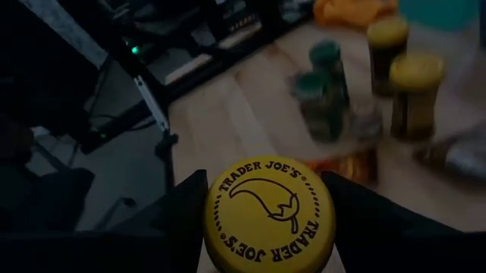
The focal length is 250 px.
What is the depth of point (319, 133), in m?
0.365
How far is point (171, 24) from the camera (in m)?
1.000
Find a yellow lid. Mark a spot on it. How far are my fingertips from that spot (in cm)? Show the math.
Where the fingertips would meet: pixel (268, 180), depth ≈ 10.9 cm
Yellow lid: pixel (269, 212), depth ≈ 8.4 cm
Ahead = object depth - fingertip depth = 8.4 - 10.9 = -2.5 cm
Right of the fingertips ≈ -0.2 cm
Down from the fingertips ≈ 0.7 cm
Distance = √(ahead² + right² + down²) = √((-2.5)² + (-0.2)² + 0.7²) = 2.6 cm
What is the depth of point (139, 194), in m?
1.785
